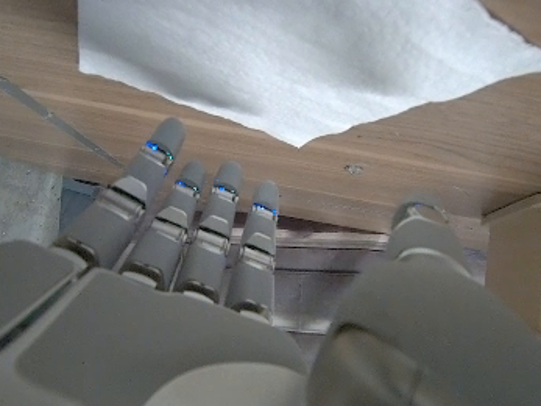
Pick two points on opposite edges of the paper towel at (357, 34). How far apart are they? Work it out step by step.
True size ≈ 16.7 cm
Opposite edges: (80, 34), (516, 34)
Size in pixels = 516 − 80 = 436 px
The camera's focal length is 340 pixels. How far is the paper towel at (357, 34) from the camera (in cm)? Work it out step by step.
Depth = focal length × true size ÷ size in pixels = 340 × 16.7 ÷ 436 = 13.0 cm
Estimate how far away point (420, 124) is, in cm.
18.9
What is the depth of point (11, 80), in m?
0.230
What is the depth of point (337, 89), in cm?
16.2
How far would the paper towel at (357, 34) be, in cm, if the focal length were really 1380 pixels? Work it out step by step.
Depth = focal length × true size ÷ size in pixels = 1380 × 16.7 ÷ 436 = 52.9 cm
